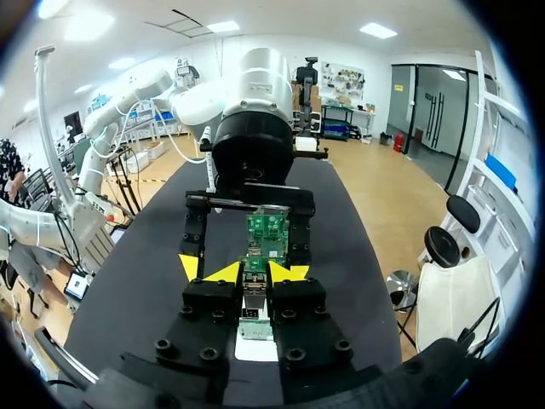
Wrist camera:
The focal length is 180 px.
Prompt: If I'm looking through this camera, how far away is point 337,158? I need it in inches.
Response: About 105.6 inches.

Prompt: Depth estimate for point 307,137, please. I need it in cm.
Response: About 226.8 centimetres.

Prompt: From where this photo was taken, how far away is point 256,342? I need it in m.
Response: About 0.213 metres.

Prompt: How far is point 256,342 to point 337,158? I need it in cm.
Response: About 290.3 centimetres.

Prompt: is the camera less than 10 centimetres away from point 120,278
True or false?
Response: False.

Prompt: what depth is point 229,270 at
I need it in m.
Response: About 0.102 metres.

